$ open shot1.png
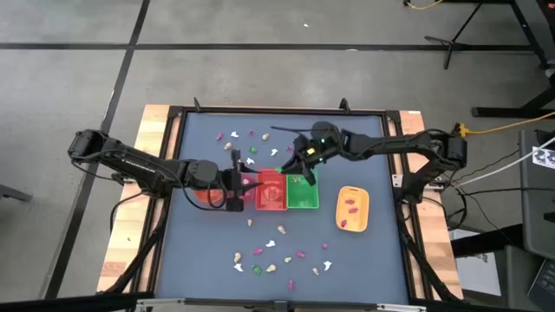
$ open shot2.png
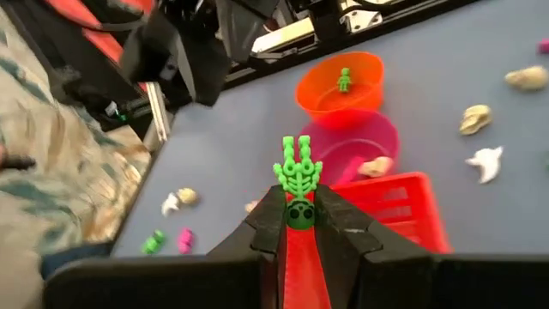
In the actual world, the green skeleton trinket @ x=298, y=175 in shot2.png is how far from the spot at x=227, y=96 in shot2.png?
0.509 meters

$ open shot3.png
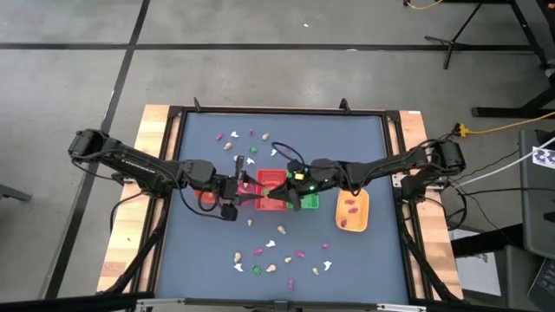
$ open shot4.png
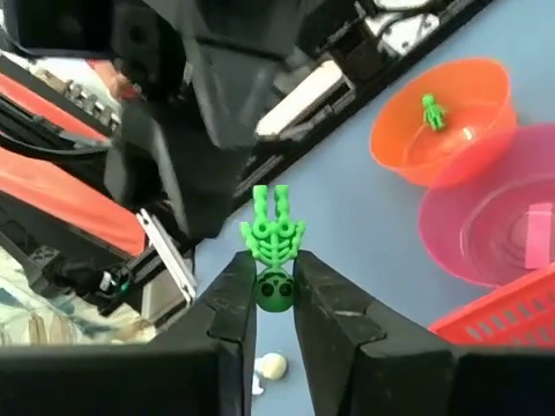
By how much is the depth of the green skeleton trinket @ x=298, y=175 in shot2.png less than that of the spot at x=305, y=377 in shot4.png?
0.232 meters

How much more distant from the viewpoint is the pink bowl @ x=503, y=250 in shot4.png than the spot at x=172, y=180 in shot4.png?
0.155 meters

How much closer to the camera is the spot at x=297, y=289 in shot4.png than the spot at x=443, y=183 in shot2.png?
0.167 meters

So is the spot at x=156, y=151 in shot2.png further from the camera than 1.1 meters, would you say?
No

